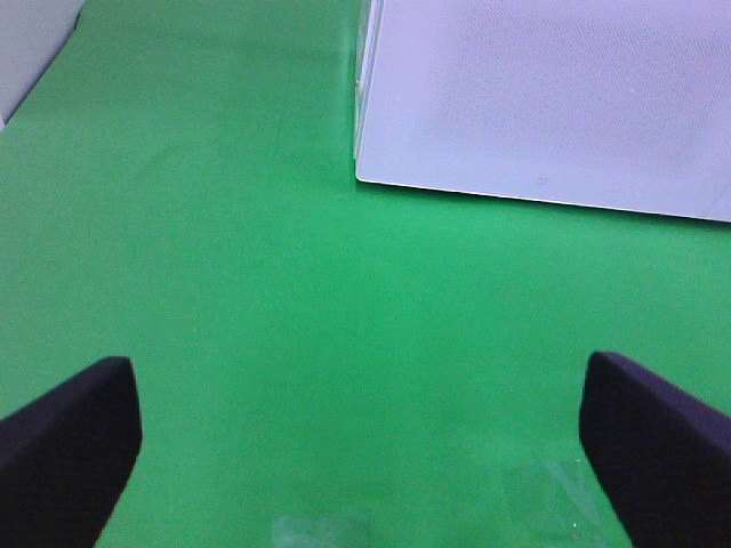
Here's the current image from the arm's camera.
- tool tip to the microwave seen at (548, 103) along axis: 22.7 centimeters.
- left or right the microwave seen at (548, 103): Right.
